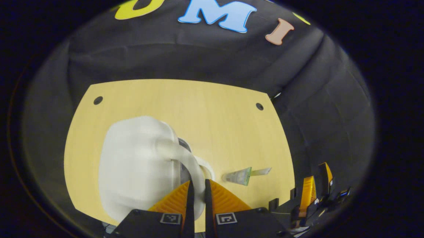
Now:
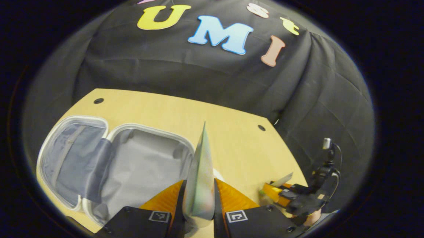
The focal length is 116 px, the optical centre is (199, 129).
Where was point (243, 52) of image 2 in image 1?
[244, 30]
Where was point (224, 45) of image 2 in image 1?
[221, 23]
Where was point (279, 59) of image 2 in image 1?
[286, 39]
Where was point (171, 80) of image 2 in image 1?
[167, 61]
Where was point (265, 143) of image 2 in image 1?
[260, 125]
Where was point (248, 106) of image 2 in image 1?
[248, 81]
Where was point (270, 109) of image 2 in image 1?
[272, 83]
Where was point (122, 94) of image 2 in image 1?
[121, 87]
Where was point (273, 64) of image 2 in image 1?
[279, 43]
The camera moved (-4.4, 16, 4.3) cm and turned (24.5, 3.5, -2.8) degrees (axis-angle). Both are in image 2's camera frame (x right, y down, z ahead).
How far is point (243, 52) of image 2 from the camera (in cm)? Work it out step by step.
In image 1: (244, 30)
Lens distortion: too large to triangulate
Depth ≈ 59.1 cm
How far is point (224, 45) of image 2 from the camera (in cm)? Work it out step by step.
In image 1: (221, 23)
Lens distortion: too large to triangulate
Depth ≈ 56.7 cm
